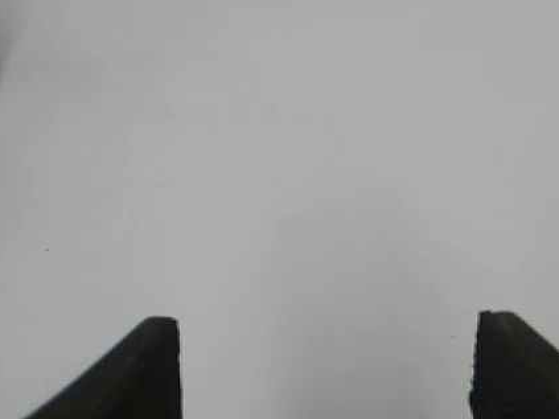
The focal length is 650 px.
**Find the distance between the point at (181, 291) and the camera. Roughly is fine. Answer in a sentence.**
Along the camera's viewing axis, the point at (181, 291) is 0.40 metres out.

**What's the depth of the point at (120, 60) in this frame? Roughly is fine. Answer in a sentence.**
Measured from the camera, the point at (120, 60) is 0.52 metres away.

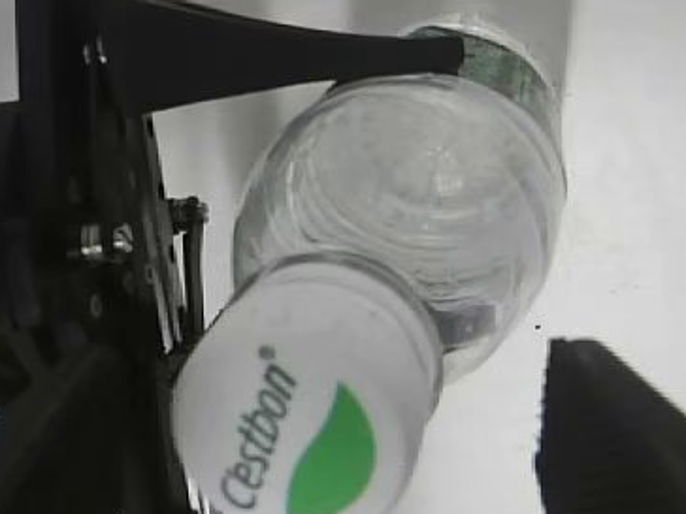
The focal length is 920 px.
**Find the distance between the point at (208, 66) and the camera. Roughly is fine. Answer in a sentence.**
Along the camera's viewing axis, the point at (208, 66) is 0.19 metres out.

**What's the depth of the point at (161, 356) in this frame? Roughly is fine. Answer in a sentence.**
Measured from the camera, the point at (161, 356) is 0.21 metres away.

